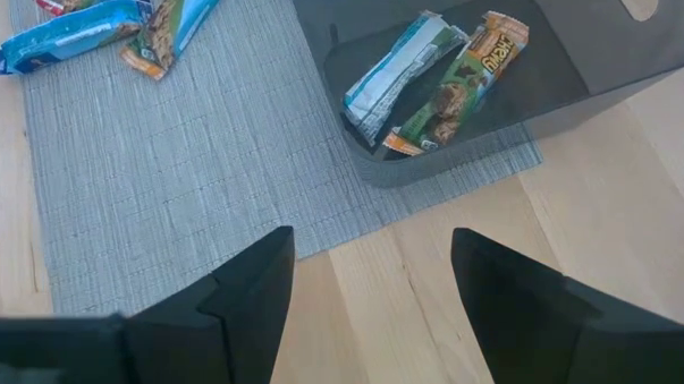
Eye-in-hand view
[INFO] measured depth of the dark bin at (x=562, y=54): 0.272 meters.
[INFO] point (x=526, y=352) distance to camera: 0.071 meters.
[INFO] depth of point (x=395, y=34): 0.285 meters.
